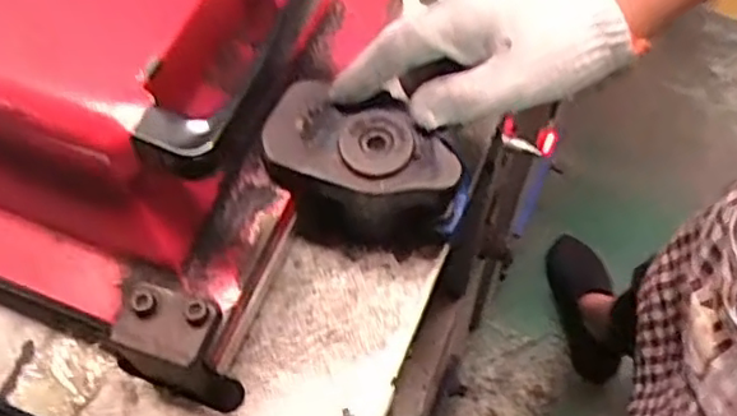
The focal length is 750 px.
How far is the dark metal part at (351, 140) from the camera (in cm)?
42.8
